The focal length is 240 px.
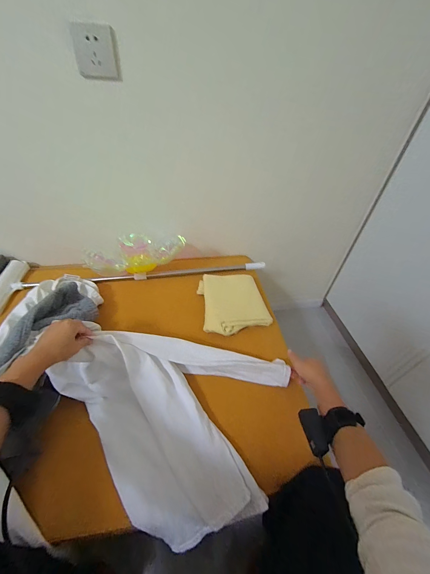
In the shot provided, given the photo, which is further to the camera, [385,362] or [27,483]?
[385,362]

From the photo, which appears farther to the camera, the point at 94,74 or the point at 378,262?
the point at 378,262

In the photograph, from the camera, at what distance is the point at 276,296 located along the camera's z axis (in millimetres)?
1253

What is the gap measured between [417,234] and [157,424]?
1.02 m

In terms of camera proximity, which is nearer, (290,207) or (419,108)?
(419,108)

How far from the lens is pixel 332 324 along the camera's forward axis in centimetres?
119.7

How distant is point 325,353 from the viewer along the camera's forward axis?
120.6cm

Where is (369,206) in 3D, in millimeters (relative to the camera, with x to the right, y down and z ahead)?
(589, -305, 910)

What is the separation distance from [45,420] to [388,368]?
3.628ft

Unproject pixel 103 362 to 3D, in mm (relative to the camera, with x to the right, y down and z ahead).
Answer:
(-239, 161, 511)

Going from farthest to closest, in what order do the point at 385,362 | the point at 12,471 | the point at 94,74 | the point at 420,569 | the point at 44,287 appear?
the point at 385,362
the point at 44,287
the point at 94,74
the point at 12,471
the point at 420,569

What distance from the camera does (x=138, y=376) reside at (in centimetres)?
52.4

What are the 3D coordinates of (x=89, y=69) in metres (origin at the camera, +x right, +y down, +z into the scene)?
(-0.287, -0.496, 0.546)

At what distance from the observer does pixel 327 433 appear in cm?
40.8

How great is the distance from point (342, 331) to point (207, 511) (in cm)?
97.1

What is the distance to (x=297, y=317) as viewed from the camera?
50.86 inches

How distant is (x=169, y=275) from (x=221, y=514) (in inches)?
24.49

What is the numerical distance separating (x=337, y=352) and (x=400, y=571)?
39.19 inches

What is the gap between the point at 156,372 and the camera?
54.2cm

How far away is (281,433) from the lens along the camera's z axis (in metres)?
0.51

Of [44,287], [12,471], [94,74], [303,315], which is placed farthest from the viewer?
[303,315]

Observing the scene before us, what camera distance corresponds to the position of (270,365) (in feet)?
1.91

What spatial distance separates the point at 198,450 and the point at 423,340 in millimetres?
790
